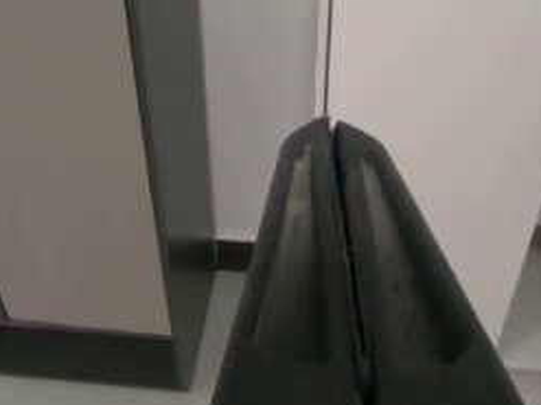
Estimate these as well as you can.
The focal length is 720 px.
Q: does the camera sit more than 90 cm from the surface at column 323, row 22
A: No
Q: does the camera sit more than 30 cm from the surface at column 426, row 128
A: Yes
Q: does the camera sit more than 200 cm from the surface at column 66, row 25
A: No
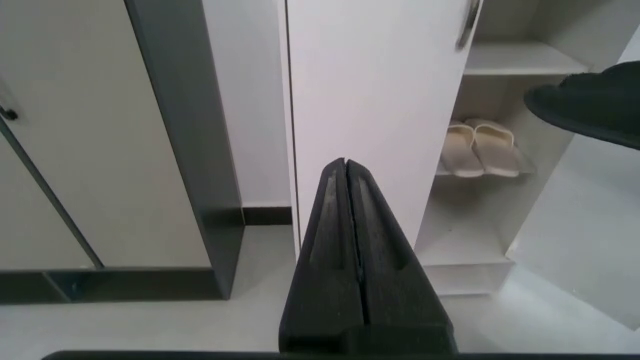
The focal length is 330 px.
Q: does the camera sit more than 200 cm from the surface at column 465, row 146
A: No
Q: does the camera sit more than 200 cm from the surface at column 247, row 198
A: No
Q: does the camera sit more than 30 cm from the surface at column 108, row 246
A: Yes
